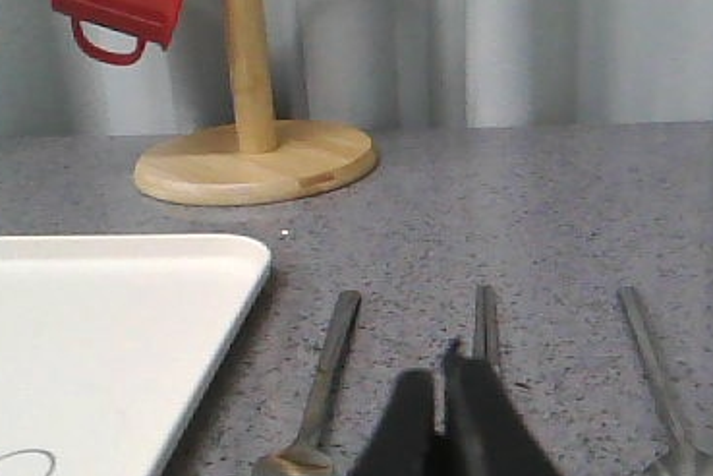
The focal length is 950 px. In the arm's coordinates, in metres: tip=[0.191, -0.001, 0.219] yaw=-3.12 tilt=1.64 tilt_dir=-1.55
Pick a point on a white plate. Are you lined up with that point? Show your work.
White plate: at (12, 382)
Spot straight below the gripper: below the image
Offset right in the image ≈ -0.165 m
Offset up in the image ≈ 0.216 m
Image right, in the arm's axes = (cos(yaw), sin(yaw)) = (cos(-3.12), sin(-3.12)) = (-1.000, -0.022)
Image up, in the arm's axes = (-sin(yaw), cos(yaw)) = (0.022, -1.000)
Move = offset right · image right + offset up · image up = -0.165 · (-1.000, -0.022) + 0.216 · (0.022, -1.000) = (0.170, -0.212) m
Goal = tip + move = (0.191, -0.001) + (0.170, -0.212) = (0.361, -0.213) m
Distance to move = √(0.170² + (-0.212)²) = 0.272 m
Lined up (within 0.02 m)? 0.272 ≥ 0.02, so no
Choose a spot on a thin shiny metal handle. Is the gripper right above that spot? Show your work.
Thin shiny metal handle: at (634, 312)
Spot straight below the gripper: below the image
Offset right in the image ≈ 0.074 m
Offset up in the image ≈ 0.257 m
Image right, in the arm's axes = (cos(yaw), sin(yaw)) = (cos(-3.12), sin(-3.12)) = (-1.000, -0.022)
Image up, in the arm's axes = (-sin(yaw), cos(yaw)) = (0.022, -1.000)
Move = offset right · image right + offset up · image up = 0.074 · (-1.000, -0.022) + 0.257 · (0.022, -1.000) = (-0.068, -0.259) m
Goal = tip + move = (0.191, -0.001) + (-0.068, -0.259) = (0.123, -0.260) m
Distance to move = √((-0.068)² + (-0.259)²) = 0.268 m
Lined up (within 0.02 m)? 0.268 ≥ 0.02, so no
